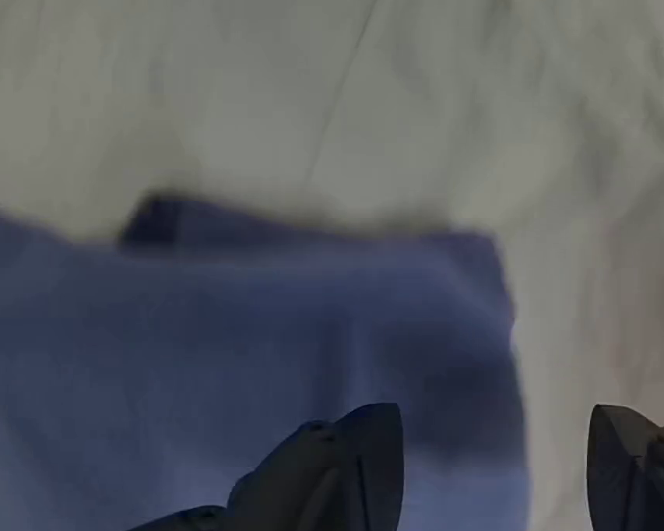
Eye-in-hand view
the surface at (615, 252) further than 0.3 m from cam no
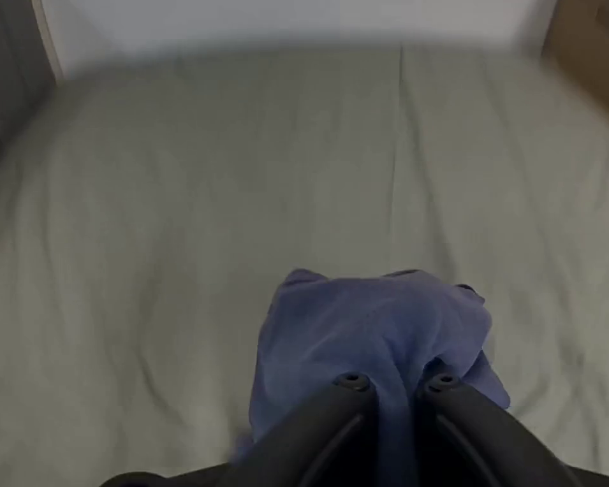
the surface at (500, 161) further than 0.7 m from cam no
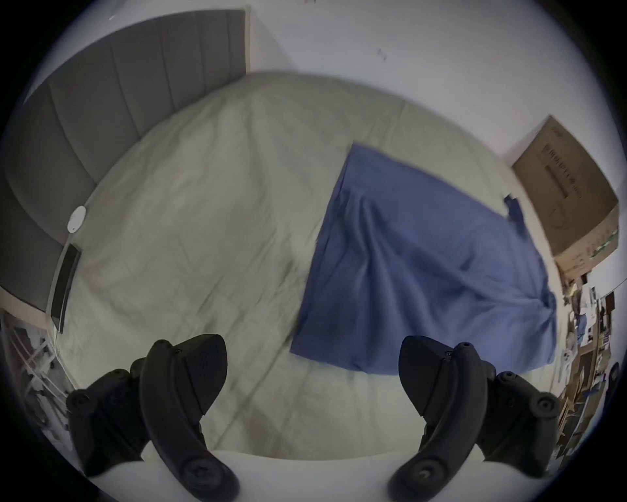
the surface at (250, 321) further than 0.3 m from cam no
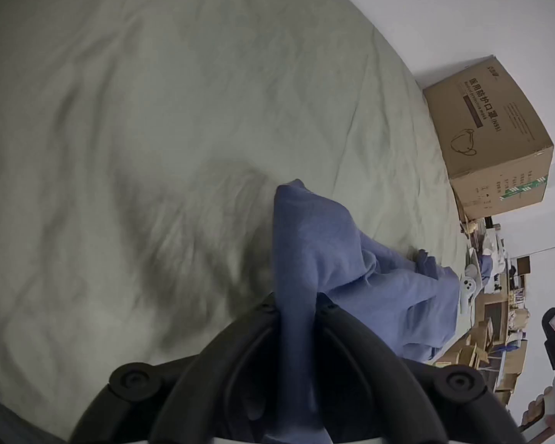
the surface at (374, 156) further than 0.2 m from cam yes
